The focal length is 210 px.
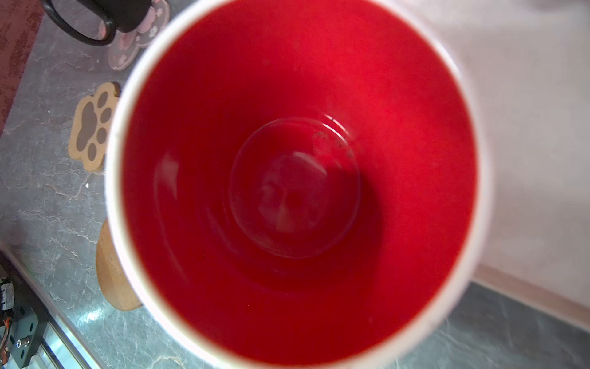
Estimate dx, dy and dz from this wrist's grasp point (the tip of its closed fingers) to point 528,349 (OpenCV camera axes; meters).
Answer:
(0.134, 0.039, 0.022)

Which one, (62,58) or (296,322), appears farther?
(62,58)

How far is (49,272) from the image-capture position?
29.4 cm

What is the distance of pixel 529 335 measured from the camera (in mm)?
116

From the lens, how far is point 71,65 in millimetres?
351

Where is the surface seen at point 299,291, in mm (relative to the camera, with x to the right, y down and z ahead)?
(3, 41, 80)

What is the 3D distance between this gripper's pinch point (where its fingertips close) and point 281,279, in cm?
1.2

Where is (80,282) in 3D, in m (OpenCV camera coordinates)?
(-0.272, 0.125, 0.266)

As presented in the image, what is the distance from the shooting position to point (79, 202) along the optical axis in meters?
0.29

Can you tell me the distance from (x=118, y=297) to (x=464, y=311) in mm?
315

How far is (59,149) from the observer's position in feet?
1.08

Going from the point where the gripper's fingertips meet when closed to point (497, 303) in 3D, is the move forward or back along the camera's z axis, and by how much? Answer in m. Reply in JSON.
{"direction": "forward", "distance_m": 0.028}

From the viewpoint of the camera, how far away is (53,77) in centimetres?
36.8

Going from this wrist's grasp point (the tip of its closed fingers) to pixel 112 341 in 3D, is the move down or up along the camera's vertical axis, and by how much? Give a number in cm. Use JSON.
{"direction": "down", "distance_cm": 12.1}

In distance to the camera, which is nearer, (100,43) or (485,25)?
(485,25)

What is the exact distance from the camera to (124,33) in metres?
0.30

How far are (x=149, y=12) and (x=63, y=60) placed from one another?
0.722 feet

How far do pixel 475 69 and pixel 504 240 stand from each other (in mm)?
105

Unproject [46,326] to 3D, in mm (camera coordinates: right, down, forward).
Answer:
(-332, 187, 280)

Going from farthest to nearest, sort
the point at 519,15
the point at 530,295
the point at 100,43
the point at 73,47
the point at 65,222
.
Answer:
the point at 73,47 > the point at 65,222 > the point at 100,43 > the point at 519,15 > the point at 530,295

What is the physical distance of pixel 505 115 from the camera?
0.13 meters

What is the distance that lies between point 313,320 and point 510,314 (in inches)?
5.49

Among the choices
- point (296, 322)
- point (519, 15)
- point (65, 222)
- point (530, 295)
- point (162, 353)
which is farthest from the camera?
point (65, 222)

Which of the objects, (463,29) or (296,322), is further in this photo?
(463,29)

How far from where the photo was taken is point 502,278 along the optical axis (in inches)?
4.71

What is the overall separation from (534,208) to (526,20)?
0.369 feet

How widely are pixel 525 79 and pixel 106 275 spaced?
1.331 feet
